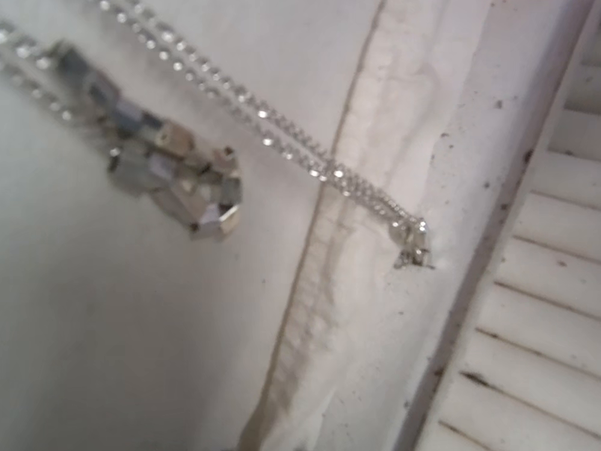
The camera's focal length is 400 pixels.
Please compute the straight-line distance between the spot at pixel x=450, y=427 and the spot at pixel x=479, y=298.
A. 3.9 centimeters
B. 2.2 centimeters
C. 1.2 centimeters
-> A
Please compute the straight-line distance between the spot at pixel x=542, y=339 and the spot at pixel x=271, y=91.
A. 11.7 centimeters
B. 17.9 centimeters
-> A
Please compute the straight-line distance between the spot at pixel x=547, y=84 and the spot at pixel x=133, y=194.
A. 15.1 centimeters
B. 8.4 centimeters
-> A
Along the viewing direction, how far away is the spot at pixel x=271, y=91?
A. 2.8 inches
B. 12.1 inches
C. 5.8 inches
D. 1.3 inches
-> A
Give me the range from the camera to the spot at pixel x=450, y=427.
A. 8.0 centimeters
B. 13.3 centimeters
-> B
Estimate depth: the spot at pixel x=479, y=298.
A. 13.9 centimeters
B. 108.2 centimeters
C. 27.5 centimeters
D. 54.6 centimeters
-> A
